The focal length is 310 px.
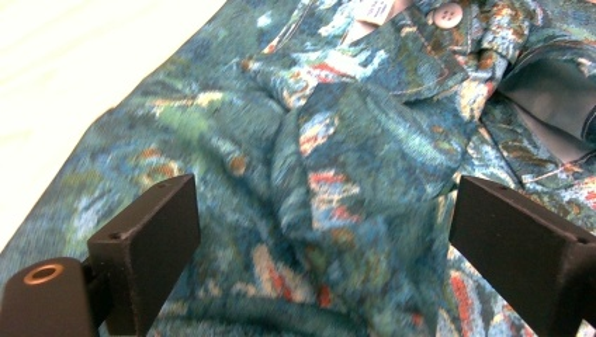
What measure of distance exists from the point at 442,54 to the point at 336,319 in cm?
12.5

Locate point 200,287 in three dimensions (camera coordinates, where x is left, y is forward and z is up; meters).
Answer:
(0.027, 0.084, -0.033)

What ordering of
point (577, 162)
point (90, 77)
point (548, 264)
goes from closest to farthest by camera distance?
point (548, 264)
point (577, 162)
point (90, 77)

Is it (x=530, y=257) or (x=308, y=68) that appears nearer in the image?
(x=530, y=257)

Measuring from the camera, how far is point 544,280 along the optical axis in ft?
0.209

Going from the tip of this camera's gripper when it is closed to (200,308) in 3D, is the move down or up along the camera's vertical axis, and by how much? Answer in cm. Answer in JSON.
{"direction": "down", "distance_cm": 3.1}

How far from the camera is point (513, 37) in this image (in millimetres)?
138

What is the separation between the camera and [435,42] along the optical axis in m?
0.145

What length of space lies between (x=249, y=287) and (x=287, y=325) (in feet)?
0.048

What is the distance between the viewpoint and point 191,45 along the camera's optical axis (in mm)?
148

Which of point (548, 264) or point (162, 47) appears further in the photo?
point (162, 47)

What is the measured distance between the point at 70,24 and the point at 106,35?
2.2 cm

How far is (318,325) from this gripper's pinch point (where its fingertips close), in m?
0.047

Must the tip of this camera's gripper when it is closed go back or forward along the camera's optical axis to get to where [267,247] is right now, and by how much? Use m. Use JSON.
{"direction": "back", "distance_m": 0.024}

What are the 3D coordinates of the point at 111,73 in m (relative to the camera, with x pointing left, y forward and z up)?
(0.091, 0.149, 0.047)

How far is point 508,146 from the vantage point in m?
0.128

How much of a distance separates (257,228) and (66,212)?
0.057 m

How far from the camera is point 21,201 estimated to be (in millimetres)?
120

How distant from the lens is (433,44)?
144 mm

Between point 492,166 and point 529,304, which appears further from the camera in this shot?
point 492,166

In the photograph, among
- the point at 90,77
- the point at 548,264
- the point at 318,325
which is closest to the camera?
the point at 548,264

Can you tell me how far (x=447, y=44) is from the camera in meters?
0.146

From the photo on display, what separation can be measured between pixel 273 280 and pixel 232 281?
0.037 feet

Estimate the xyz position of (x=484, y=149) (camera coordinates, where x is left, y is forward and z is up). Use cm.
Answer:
(-7.8, 12.8, 0.8)

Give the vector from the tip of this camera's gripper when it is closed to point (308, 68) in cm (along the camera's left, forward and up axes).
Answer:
(0.5, 2.4, 5.3)

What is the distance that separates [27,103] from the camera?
140 millimetres

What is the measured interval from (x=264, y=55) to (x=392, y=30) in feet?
0.222
